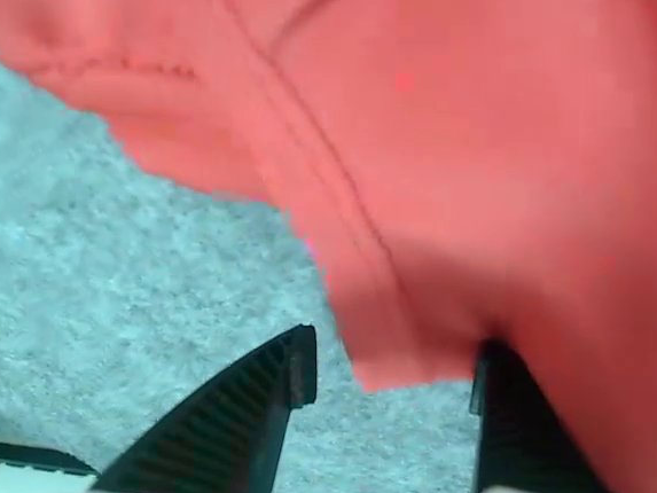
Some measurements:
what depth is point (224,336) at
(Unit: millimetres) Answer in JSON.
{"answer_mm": 137}
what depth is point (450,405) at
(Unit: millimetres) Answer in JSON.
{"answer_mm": 134}
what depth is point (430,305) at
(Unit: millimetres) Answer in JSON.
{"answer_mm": 114}
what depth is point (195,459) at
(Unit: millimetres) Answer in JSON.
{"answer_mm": 87}
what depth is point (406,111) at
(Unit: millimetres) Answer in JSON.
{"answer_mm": 88}
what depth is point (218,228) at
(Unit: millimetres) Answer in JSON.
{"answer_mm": 113}
